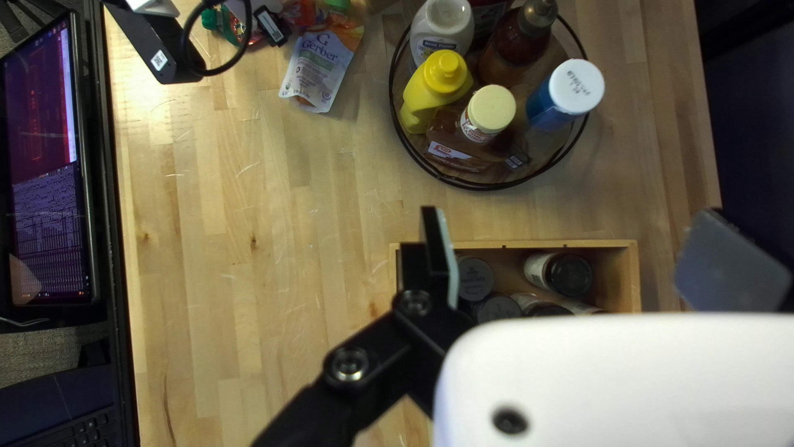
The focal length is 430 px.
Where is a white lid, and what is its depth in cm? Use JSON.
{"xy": [577, 78], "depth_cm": 32.0}
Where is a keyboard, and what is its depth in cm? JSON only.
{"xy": [92, 426], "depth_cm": 70.8}
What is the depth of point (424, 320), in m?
0.107
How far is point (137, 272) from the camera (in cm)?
54.3
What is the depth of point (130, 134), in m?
0.550
